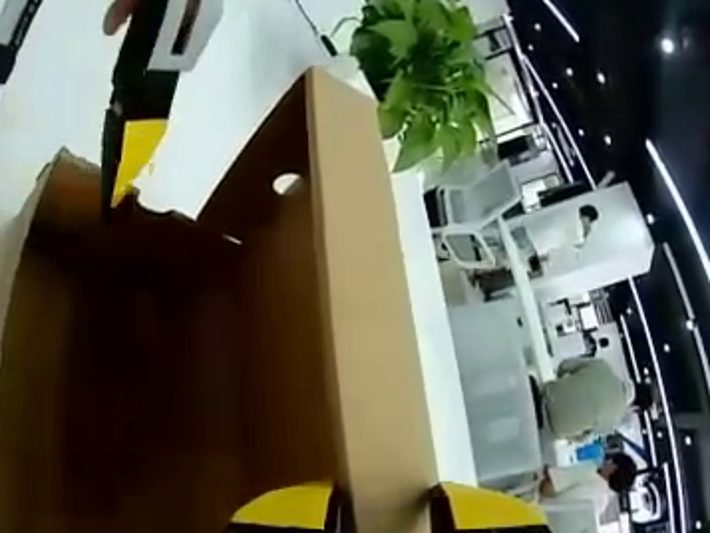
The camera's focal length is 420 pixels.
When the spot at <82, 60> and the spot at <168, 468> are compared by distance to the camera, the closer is the spot at <168, 468>.
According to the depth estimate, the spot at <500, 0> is 5.12 metres from the camera.
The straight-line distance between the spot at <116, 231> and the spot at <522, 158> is 5.63 metres.
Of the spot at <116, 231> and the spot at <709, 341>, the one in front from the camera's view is the spot at <116, 231>.
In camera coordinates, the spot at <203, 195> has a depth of 0.42 metres.
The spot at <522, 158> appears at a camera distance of 5.15 metres.
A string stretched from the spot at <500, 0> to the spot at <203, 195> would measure 6.56 metres.
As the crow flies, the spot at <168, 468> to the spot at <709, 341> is 4.95 metres.
